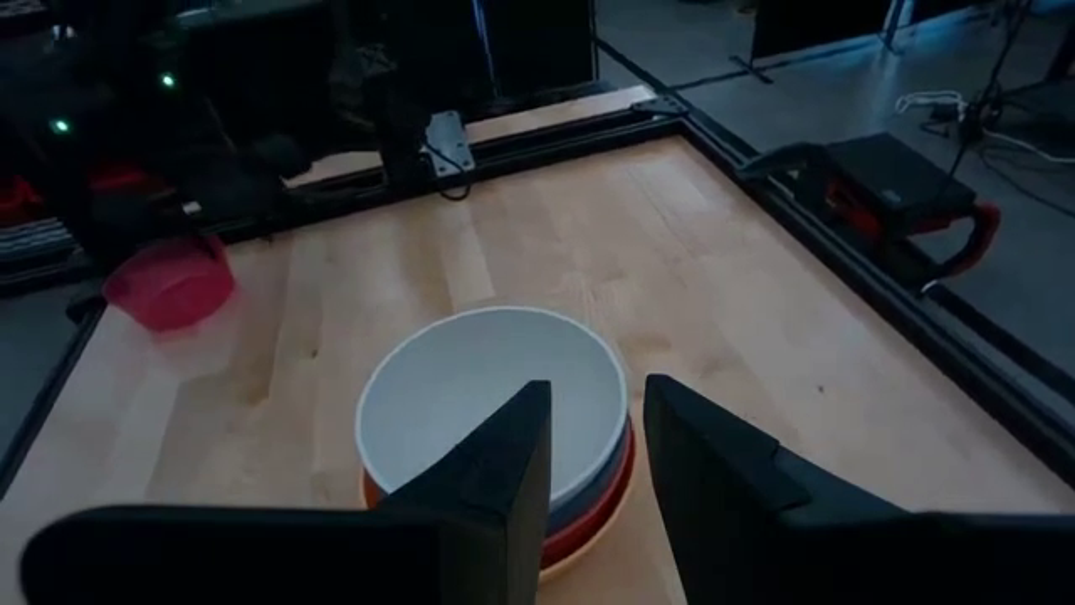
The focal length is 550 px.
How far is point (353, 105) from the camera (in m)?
0.593
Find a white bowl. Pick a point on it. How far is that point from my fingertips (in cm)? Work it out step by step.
Where the fingertips would meet: at (593, 401), depth ≈ 10.9 cm
White bowl: at (464, 363), depth ≈ 34.9 cm
Forward = object depth - fingertip depth = 34.9 - 10.9 = 24.0 cm
Right of the fingertips ≈ -5.9 cm
Down from the fingertips ≈ 1.7 cm
Distance = sqrt(forward^2 + right^2 + down^2) = sqrt(24.0^2 + (-5.9)^2 + 1.7^2) = 24.8 cm
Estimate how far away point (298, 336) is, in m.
0.528
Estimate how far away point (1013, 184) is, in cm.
207.7
